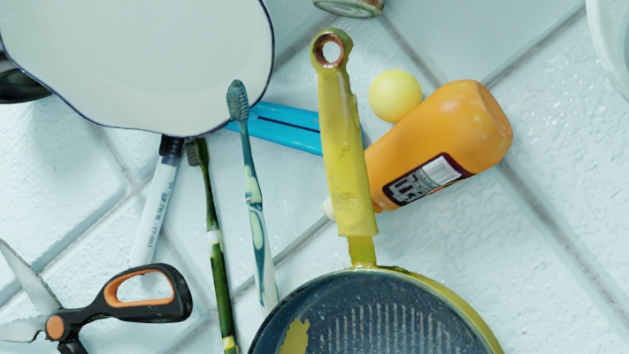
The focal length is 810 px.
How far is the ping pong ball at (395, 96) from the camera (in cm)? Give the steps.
Opposite edges: (373, 112), (414, 77)
Physical size across the line of sight ≈ 4.0 cm
Apparent size = √((414 − 373)² + (112 − 77)²) = 54 px
Distance = focal length × physical size / apparent size = 810 × 4.0 / 54 = 60.0 cm
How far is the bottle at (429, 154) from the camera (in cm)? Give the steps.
Opposite edges: (369, 188), (508, 118)
Physical size across the line of sight ≈ 11.1 cm
Apparent size = √((508 − 369)² + (188 − 118)²) = 156 px
Distance = focal length × physical size / apparent size = 810 × 11.1 / 156 = 57.6 cm
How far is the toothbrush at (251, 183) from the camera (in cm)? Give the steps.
Opposite edges: (234, 80), (271, 310)
Physical size across the line of sight ≈ 17.2 cm
Apparent size = √((271 − 234)² + (310 − 80)²) = 233 px
Distance = focal length × physical size / apparent size = 810 × 17.2 / 233 = 59.8 cm
